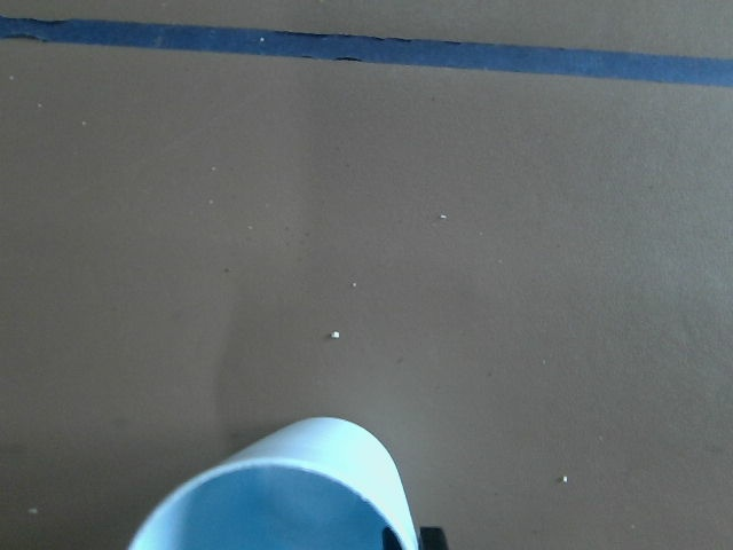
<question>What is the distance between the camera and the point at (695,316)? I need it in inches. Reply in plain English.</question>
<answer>The photo places the point at (695,316) at a depth of 7.7 inches.</answer>
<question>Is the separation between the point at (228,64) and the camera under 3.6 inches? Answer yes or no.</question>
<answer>No</answer>
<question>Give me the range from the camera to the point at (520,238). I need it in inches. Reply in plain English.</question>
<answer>The point at (520,238) is at a depth of 7.8 inches.</answer>
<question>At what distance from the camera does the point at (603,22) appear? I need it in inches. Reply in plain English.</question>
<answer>The camera depth at the point at (603,22) is 7.8 inches.</answer>
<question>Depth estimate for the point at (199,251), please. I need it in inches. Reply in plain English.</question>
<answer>The distance between the lens and the point at (199,251) is 8.1 inches.</answer>
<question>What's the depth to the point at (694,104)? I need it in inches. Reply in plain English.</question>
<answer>Along the camera's viewing axis, the point at (694,104) is 7.7 inches out.</answer>
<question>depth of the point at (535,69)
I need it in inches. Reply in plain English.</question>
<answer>The point at (535,69) has a depth from the camera of 7.9 inches.</answer>
